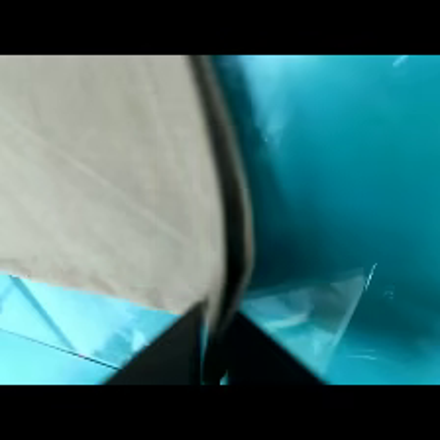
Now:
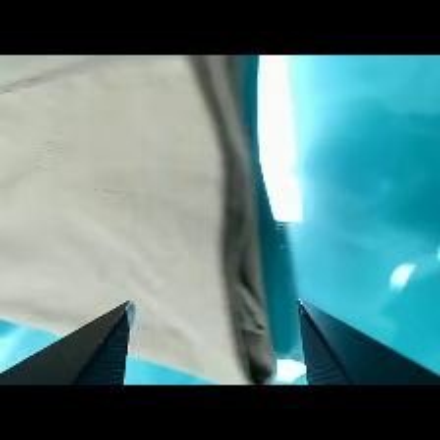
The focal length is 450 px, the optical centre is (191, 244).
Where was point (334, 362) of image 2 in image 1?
on the gripper
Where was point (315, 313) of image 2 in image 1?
on the gripper
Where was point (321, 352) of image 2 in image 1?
on the gripper
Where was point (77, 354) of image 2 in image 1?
on the gripper
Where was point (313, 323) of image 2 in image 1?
on the gripper
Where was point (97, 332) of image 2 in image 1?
on the gripper
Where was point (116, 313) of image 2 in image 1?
on the gripper
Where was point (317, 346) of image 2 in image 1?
on the gripper
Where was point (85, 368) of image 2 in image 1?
on the gripper
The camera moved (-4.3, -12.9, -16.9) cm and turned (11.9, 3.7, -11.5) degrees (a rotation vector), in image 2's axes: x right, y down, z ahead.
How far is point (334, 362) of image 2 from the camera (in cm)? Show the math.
In image 1: it moves with the camera, so can't triangulate
Estimated depth ≈ 12.9 cm
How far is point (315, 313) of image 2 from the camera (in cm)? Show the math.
In image 1: it moves with the camera, so can't triangulate
Estimated depth ≈ 15.1 cm
